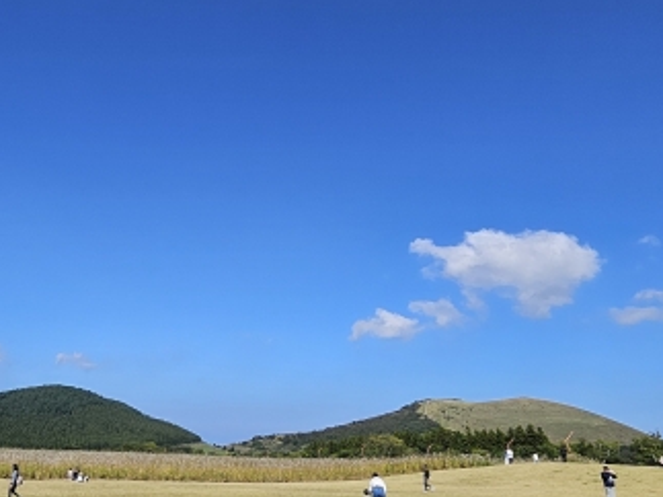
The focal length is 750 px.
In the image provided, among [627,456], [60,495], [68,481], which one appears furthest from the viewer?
[627,456]

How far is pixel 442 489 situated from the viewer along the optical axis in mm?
42541

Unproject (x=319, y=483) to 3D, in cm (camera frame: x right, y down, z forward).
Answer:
(-109, 1559, 5095)

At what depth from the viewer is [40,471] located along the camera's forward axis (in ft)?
165

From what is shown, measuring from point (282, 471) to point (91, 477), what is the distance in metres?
13.7

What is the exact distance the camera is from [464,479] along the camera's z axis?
49052mm

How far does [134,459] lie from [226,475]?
18927 millimetres

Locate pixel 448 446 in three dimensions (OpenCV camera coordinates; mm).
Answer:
(11754, 20996, 83922)

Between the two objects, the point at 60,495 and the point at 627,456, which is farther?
the point at 627,456

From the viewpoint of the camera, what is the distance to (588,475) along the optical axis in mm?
47694

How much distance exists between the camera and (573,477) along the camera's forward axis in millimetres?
46426

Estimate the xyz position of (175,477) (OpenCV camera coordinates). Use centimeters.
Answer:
(-1131, 1643, 5316)

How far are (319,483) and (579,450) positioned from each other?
3898 cm

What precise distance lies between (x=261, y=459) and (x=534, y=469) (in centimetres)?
3487

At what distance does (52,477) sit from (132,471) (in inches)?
243

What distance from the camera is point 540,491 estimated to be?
39.2 metres

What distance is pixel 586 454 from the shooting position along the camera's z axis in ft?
260

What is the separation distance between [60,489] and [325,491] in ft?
45.8

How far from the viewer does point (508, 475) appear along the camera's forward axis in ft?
162

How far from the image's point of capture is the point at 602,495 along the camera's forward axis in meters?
36.7

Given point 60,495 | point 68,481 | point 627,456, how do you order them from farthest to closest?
1. point 627,456
2. point 68,481
3. point 60,495

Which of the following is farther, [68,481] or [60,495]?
[68,481]
